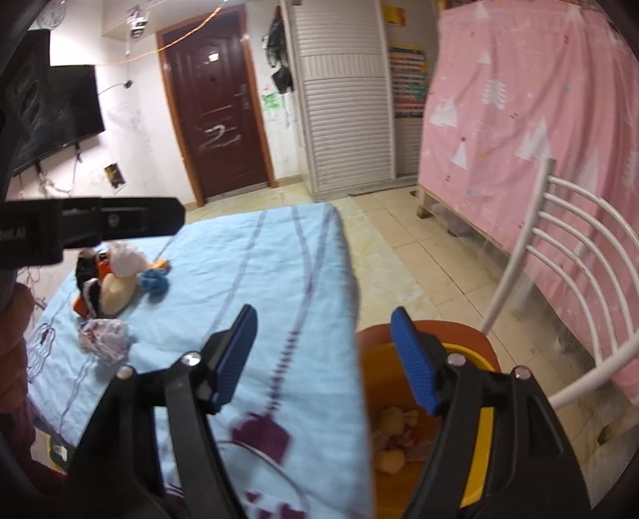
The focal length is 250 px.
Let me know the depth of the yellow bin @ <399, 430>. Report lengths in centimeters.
34.5 cm.
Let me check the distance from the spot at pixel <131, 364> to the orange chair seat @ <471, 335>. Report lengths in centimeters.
64.8 cm.
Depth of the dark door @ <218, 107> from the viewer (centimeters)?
194.6 cm.
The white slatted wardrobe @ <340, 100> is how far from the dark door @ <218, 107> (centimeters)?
122.8 cm.
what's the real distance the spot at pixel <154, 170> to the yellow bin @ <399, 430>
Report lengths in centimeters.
269.8 cm.
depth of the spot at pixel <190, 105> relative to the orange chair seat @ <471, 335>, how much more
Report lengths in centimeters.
134.6 cm.
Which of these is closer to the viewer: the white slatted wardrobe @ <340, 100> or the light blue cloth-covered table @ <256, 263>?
The light blue cloth-covered table.
